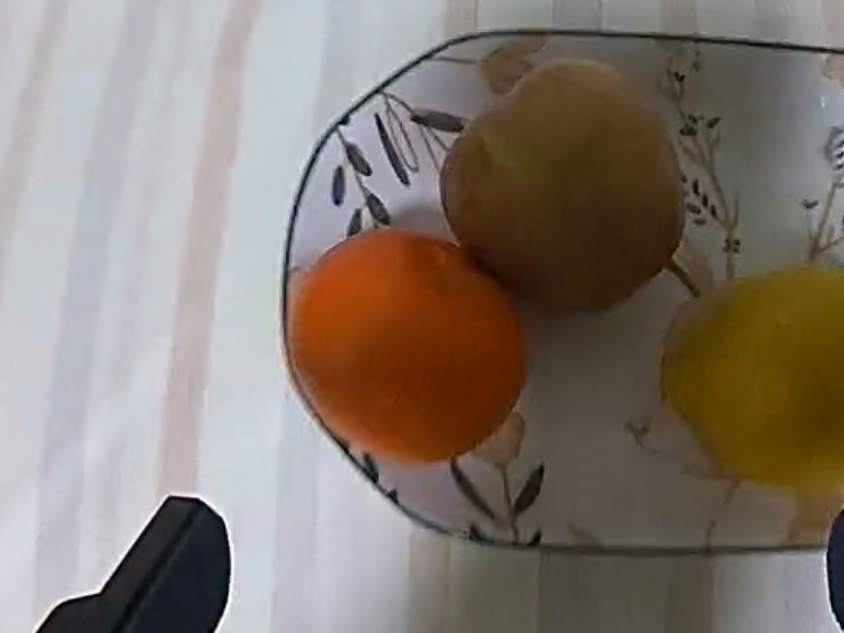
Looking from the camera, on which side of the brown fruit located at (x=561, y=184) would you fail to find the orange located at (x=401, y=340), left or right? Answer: right
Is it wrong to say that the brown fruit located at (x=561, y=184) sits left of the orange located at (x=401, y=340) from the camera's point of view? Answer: yes
